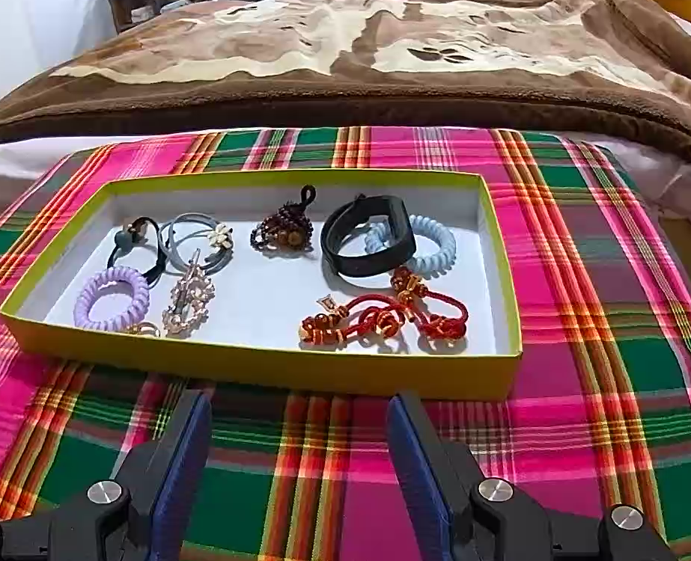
The surface at <188, 432> is how far from the camera? I need it in millimetres. Leave out the unit.
Answer:
94
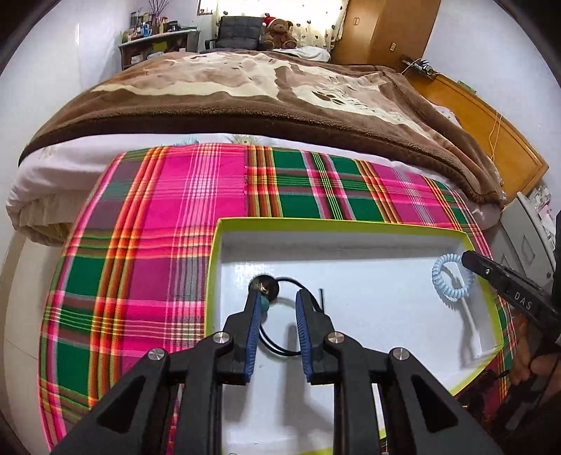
The surface at <104, 272> is how far from the camera? I need it in millimetres. Leave out the unit.
Answer:
130
